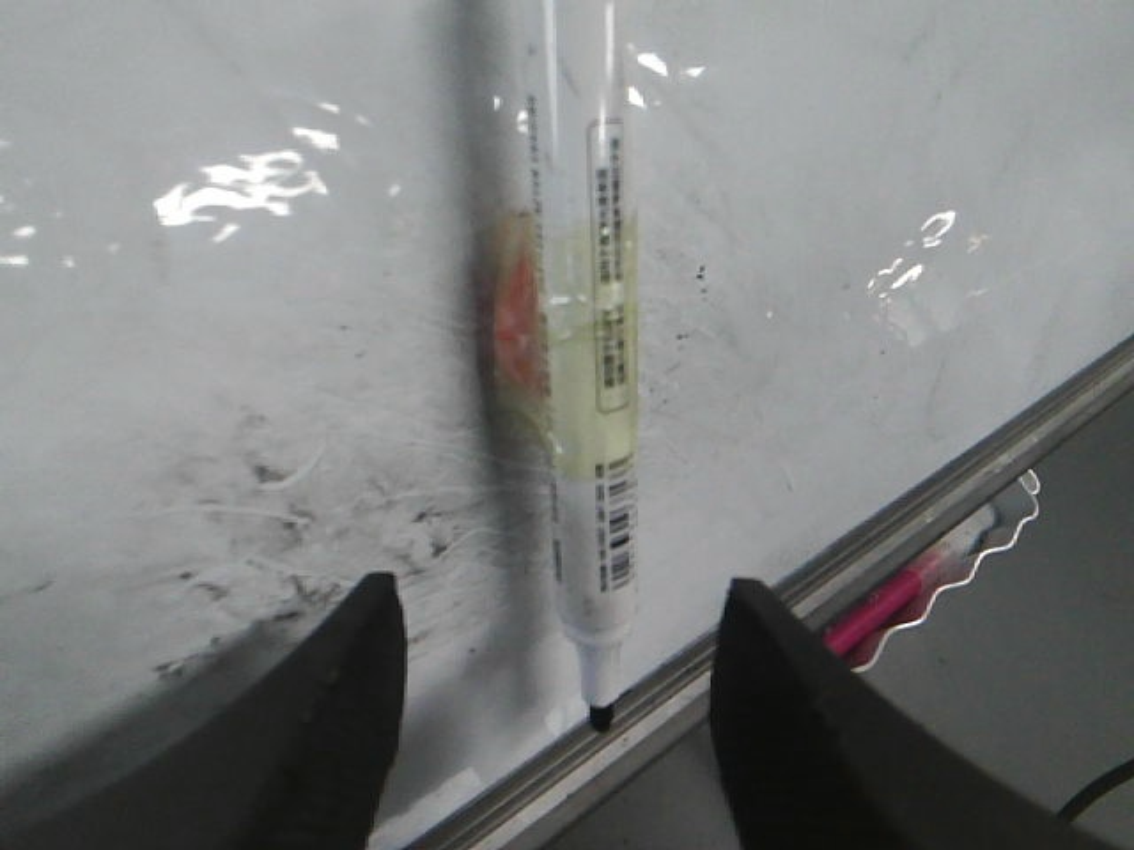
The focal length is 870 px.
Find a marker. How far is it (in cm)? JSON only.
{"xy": [576, 92], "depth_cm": 13.2}
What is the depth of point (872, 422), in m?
0.25
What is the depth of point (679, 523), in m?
0.21
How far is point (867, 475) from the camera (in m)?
0.25
